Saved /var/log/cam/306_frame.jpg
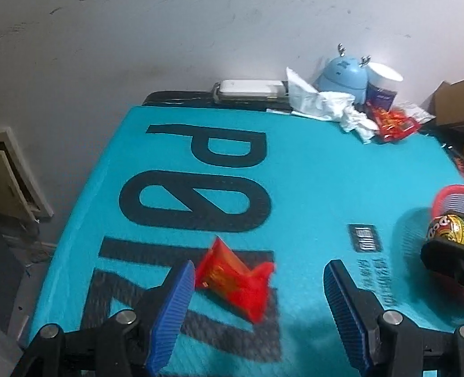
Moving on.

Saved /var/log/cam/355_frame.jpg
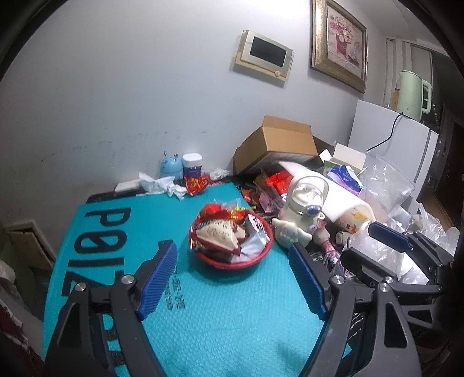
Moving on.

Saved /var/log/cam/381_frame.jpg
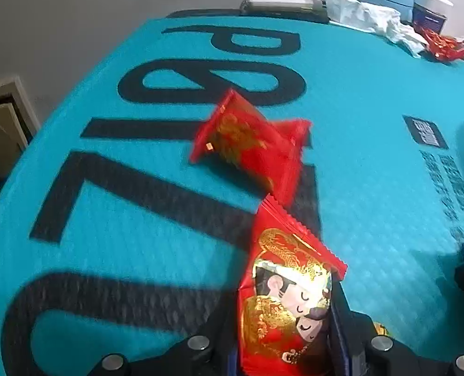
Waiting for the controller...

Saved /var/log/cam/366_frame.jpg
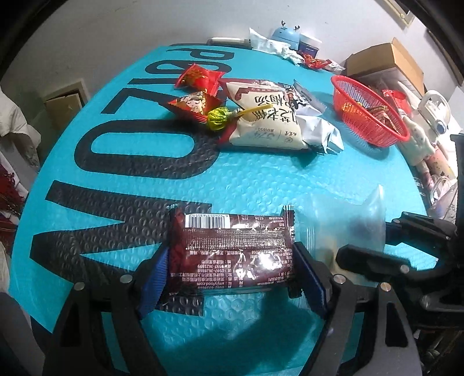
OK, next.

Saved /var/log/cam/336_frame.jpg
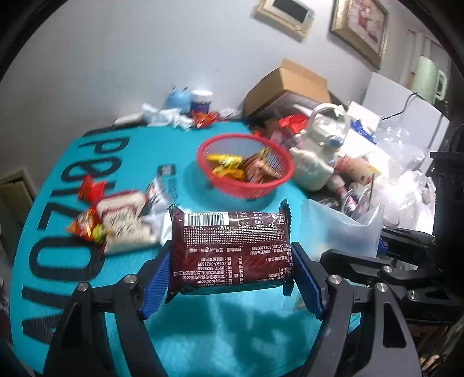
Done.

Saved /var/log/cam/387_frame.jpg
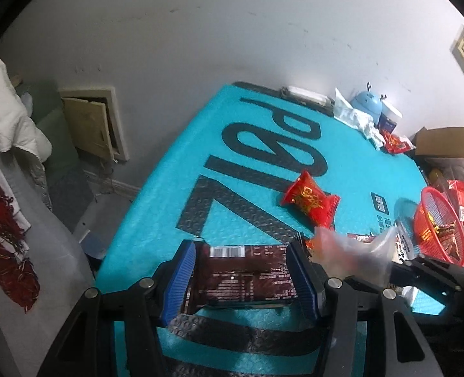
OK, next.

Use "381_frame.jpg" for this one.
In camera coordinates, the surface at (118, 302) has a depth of 12.4cm.
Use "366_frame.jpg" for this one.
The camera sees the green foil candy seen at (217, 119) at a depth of 16.1cm.
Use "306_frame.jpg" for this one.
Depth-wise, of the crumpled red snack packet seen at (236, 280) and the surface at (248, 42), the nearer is the crumpled red snack packet seen at (236, 280).
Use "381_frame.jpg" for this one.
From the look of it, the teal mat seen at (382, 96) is 23.5cm from the camera.
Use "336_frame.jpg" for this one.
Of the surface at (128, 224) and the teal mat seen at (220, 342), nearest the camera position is the teal mat seen at (220, 342).
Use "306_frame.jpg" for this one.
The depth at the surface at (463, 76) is 43.1cm.
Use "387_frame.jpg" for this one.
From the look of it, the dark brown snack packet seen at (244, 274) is 13.5cm from the camera.
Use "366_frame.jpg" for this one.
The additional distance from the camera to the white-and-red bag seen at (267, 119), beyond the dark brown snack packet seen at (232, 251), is 4.5cm.
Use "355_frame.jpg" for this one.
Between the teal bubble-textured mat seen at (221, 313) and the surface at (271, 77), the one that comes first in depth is the teal bubble-textured mat seen at (221, 313).
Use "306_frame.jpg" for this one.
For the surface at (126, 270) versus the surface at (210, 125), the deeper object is the surface at (210, 125).
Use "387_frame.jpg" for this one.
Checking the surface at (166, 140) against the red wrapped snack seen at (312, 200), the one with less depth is the red wrapped snack seen at (312, 200).
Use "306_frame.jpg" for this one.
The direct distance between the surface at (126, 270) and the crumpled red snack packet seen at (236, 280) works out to 10.8cm.
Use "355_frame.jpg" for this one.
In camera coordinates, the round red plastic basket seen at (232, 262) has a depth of 32.2cm.
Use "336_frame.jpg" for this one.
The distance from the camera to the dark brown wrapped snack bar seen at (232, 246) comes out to 9.5cm.
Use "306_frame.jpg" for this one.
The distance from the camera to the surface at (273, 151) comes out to 37.3cm.
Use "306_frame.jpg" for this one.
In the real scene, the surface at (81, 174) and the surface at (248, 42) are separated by 54.4cm, point to point.
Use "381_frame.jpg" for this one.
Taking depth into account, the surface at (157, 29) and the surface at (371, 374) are 41.3cm apart.
